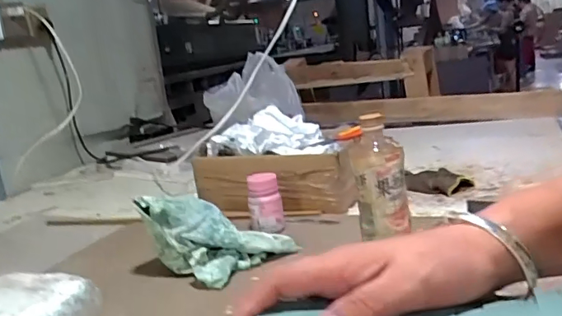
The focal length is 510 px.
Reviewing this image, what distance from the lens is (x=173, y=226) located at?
78.0 cm

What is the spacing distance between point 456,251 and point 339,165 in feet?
2.34

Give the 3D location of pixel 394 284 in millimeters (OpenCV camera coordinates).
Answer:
(54, 60, 239)

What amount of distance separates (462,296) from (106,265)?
0.76m

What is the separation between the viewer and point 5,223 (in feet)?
3.97

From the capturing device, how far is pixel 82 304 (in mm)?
532

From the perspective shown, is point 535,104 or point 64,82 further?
point 64,82

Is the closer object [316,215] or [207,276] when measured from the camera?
[207,276]

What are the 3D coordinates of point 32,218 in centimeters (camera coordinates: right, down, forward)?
(-59.2, 14.4, 120.4)

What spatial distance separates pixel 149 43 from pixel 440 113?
131.4cm

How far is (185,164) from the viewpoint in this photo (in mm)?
1411

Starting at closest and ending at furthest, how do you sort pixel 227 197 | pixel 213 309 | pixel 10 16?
pixel 213 309
pixel 227 197
pixel 10 16

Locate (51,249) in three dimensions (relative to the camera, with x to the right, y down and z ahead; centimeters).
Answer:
(-53.4, 21.4, 117.6)

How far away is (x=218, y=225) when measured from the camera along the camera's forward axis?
0.76 m

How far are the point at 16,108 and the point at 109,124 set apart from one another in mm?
682

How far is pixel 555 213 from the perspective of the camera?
28.4cm

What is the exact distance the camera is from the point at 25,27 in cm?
151.8

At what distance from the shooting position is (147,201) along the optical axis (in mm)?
761

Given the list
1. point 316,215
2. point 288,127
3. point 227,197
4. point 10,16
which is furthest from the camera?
point 10,16

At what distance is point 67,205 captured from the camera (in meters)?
1.34

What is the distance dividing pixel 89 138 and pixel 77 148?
0.549 ft

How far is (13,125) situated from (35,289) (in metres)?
1.32

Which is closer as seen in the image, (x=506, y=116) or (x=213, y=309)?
(x=213, y=309)
